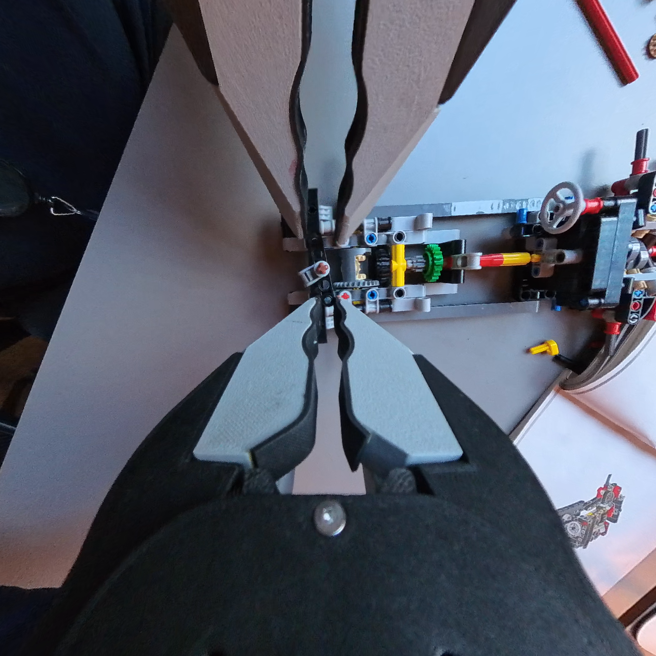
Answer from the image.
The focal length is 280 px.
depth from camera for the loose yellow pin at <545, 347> about 20.0 centimetres
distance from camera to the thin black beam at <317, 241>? about 14.9 centimetres
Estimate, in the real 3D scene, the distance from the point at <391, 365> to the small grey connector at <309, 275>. about 7.0 centimetres
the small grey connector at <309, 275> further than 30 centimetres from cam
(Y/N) N
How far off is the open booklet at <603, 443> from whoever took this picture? about 22.3 centimetres
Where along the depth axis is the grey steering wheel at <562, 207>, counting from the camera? about 13.5 centimetres
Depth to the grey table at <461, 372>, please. about 20.8 centimetres
